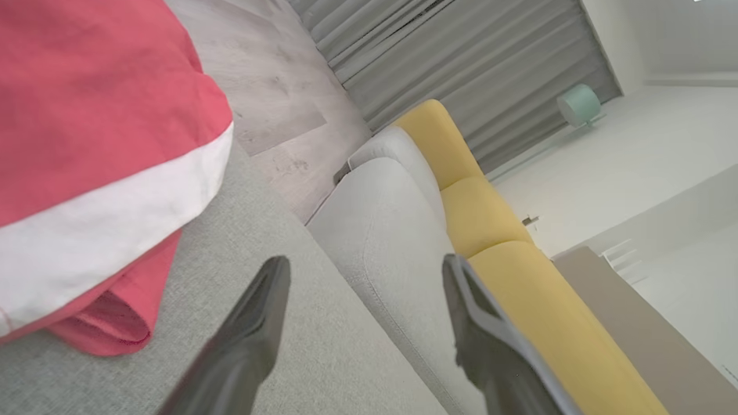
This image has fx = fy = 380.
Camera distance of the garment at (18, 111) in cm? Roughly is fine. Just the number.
14
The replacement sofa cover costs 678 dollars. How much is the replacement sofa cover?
678 dollars
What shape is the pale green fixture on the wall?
Roughly cylindrical
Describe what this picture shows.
A tilted view from a gripper shows a folded red and white cloth on a grey fabric surface, with a grey and yellow sofa, a pale wood-look floor and grey curtains beyond.
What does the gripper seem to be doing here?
Probably handling or folding the cloth
